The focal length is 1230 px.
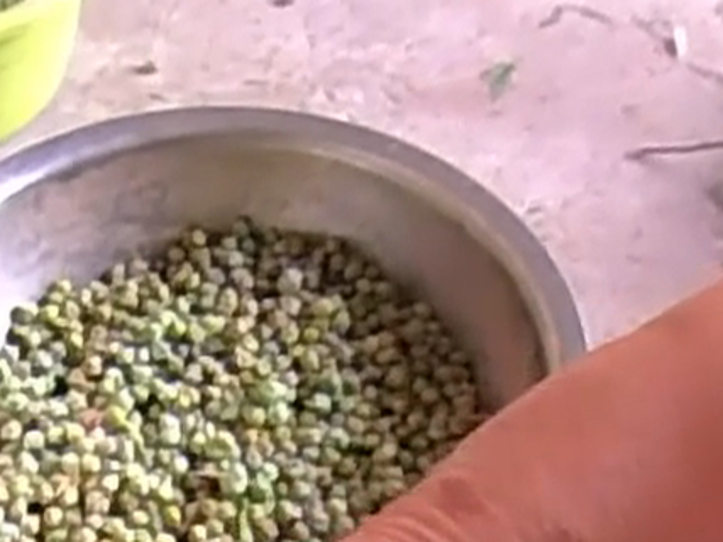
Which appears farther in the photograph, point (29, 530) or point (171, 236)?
point (171, 236)

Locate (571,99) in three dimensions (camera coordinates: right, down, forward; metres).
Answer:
(0.197, -0.165, 1.207)

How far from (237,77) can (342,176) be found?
0.991 ft

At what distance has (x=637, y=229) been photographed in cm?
106.4

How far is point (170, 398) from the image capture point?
2.710ft

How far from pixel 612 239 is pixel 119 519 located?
1.626ft

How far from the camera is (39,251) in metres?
0.89

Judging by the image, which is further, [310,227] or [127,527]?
[310,227]

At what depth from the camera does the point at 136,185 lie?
0.91 m

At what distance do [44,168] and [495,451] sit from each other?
0.65 m

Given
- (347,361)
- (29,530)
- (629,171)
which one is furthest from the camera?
(629,171)

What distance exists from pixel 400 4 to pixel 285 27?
12.9cm

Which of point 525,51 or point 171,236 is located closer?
point 171,236

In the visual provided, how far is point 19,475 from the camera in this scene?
0.77m

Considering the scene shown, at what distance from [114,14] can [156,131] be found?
0.37 meters

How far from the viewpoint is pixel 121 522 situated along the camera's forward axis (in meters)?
0.76

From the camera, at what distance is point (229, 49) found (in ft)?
4.00

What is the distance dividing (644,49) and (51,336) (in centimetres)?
70.1

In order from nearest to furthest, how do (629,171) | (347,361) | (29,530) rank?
(29,530) < (347,361) < (629,171)

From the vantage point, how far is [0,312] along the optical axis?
875 millimetres

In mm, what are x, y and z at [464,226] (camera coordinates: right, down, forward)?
(70, -32, 879)

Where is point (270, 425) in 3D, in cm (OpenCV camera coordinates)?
(-6.1, 10.2, 82.1)

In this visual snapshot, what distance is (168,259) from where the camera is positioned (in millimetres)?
932
